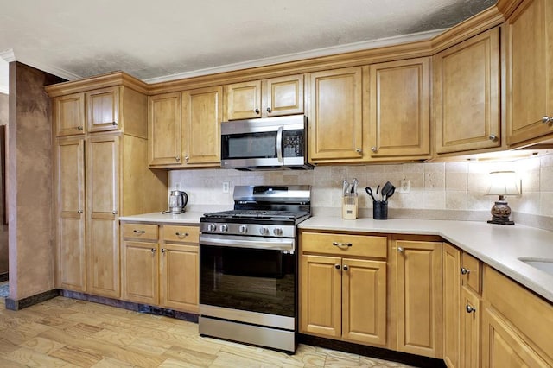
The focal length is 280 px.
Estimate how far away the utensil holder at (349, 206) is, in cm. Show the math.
Edge pixels: (350, 194), (350, 219)
True size ≈ 20.9 cm
Size in pixels = 219 − 194 = 25 px
Depth = focal length × true size / size in pixels = 280 × 20.9 / 25 = 234.1 cm
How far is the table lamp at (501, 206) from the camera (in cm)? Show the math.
Edge pixels: (504, 170), (504, 224)
True size ≈ 38.5 cm
Size in pixels = 224 − 170 = 54 px
Depth = focal length × true size / size in pixels = 280 × 38.5 / 54 = 199.6 cm
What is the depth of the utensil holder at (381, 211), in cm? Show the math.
Edge pixels: (380, 200), (380, 219)
True size ≈ 16.1 cm
Size in pixels = 219 − 200 = 19 px
Depth = focal length × true size / size in pixels = 280 × 16.1 / 19 = 237.3 cm
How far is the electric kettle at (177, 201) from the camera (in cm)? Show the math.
Edge pixels: (178, 189), (178, 213)
True size ≈ 24.7 cm
Size in pixels = 213 − 189 = 24 px
Depth = focal length × true size / size in pixels = 280 × 24.7 / 24 = 288.2 cm
